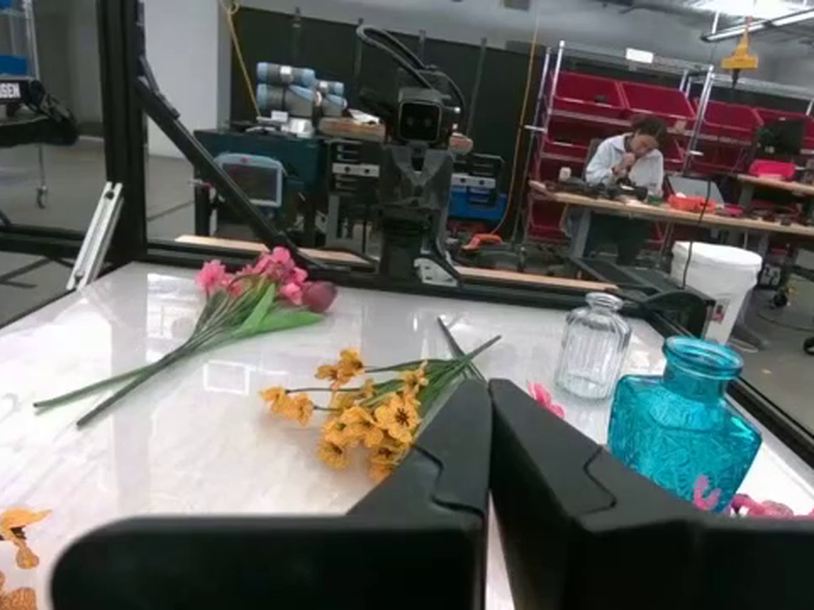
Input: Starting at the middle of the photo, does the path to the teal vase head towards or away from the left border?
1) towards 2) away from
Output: 2
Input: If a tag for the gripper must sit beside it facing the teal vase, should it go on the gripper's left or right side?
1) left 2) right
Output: 2
